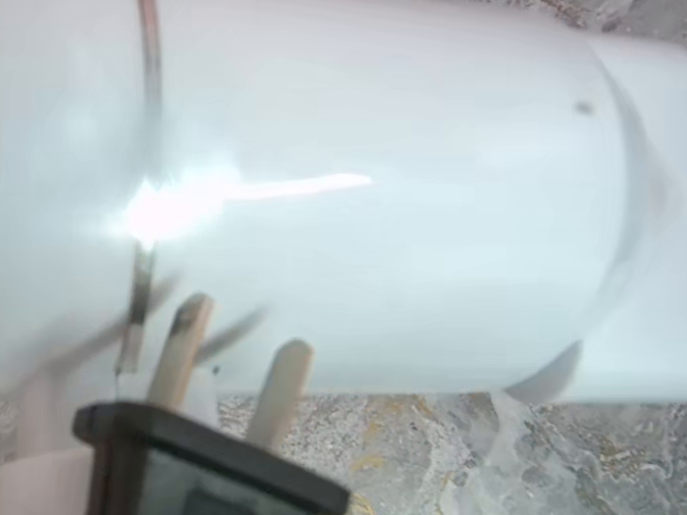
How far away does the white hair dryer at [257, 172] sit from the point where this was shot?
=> 3.3 inches
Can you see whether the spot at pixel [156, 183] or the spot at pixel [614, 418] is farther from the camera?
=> the spot at pixel [614, 418]
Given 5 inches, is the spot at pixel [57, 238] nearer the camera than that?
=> yes
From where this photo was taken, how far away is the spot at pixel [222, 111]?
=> 3.2 inches
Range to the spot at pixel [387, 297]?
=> 3.8 inches
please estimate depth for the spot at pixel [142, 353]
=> 3.2 inches
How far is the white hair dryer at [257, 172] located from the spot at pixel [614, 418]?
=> 9.8 inches
